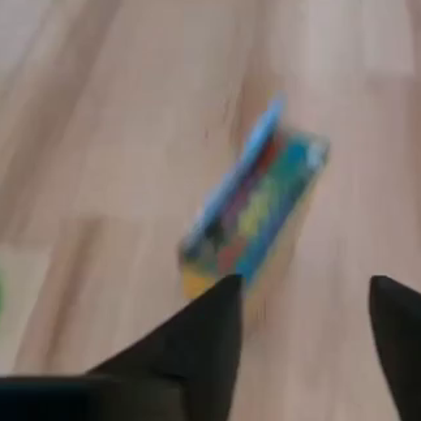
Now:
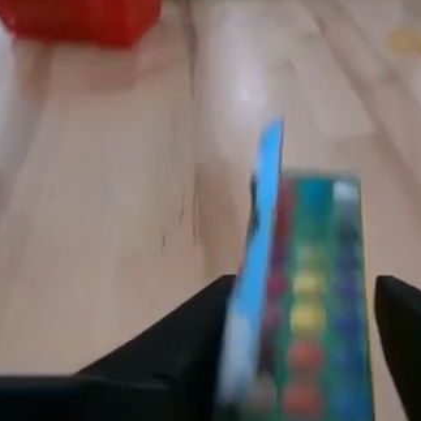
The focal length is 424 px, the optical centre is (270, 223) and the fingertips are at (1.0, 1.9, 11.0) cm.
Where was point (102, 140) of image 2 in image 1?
[173, 27]
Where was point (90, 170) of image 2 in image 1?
[159, 56]
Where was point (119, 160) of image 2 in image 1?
[183, 52]
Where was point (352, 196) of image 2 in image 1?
[315, 161]
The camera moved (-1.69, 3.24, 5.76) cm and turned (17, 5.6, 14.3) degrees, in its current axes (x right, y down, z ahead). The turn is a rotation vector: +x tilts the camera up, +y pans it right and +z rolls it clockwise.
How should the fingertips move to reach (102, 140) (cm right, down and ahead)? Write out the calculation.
Match in image 1: (173, 27)
Lens distortion: small
With the camera's turn undone = (173, 27) rotated by (-17, -5.6, -14.3) degrees = (109, 193)
Shift in y = 193 − 140 = 53 px
Pixels from centre = 193 − 223 = -30 px
Depth = (focal length × move down − pixels from centre × move ahead) ÷ shift = (424 × 3.24 − (-30) × 5.76) ÷ 53 = (1373.76 − (-172.8)) ÷ 53 = 1546.56 ÷ 53 = 29.2 cm
Right of the camera ≈ -11.7 cm
Down from the camera ≈ -5.8 cm
Offset = (right, down, depth) − fingertips = (-11.7, -5.8, 29.2) − (1.0, 1.9, 11.0) = (-12.7, -7.7, 18.2) cm
Is that point where the fingertips would close? no
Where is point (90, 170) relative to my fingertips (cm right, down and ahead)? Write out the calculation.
Match in image 1: (159, 56)
Lens distortion: small
With the camera's turn undone = (159, 56) rotated by (-17, -5.6, -14.3) degrees = (100, 221)
Shift in y = 221 − 170 = 51 px
Pixels from centre = 221 − 223 = -2 px
Depth = (focal length × move down − pixels from centre × move ahead) ÷ shift = (424 × 3.24 − (-2) × 5.76) ÷ 51 = (1373.76 − (-11.52)) ÷ 51 = 1385.28 ÷ 51 = 27.2 cm
Right of the camera = (x − centre x) × depth ÷ focal length = (90 − 270) × 27.2 ÷ 424 = -11.5 cm
Down from the camera = (y − centre y) × depth ÷ focal length = (170 − 223) × 27.2 ÷ 424 = -3.4 cm
Offset = (right, down, depth) − fingertips = (-11.5, -3.4, 27.2) − (1.0, 1.9, 11.0) = (-12.5, -5.3, 16.2) cm
Is that point where the fingertips would close? no
